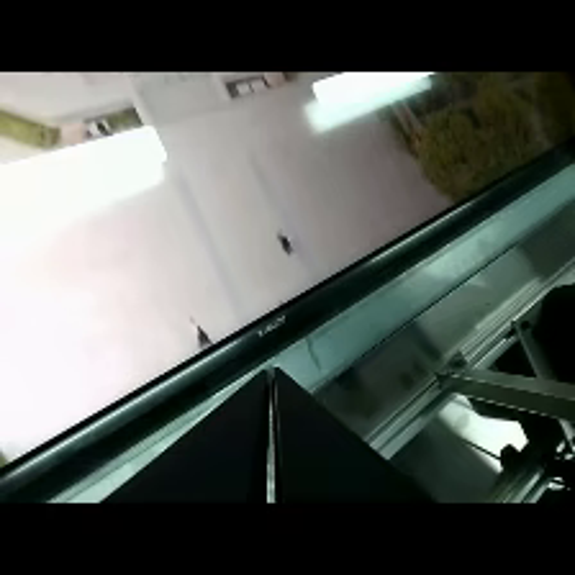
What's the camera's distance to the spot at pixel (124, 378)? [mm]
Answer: About 397 millimetres
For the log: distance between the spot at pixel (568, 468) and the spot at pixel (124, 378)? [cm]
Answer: About 43.2 centimetres
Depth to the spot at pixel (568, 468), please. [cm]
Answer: About 58.0 centimetres
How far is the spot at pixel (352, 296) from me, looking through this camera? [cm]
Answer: About 51.7 centimetres
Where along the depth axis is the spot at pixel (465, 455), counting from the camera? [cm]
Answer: About 54.2 centimetres
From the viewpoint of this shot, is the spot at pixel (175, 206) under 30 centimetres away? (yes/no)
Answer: No
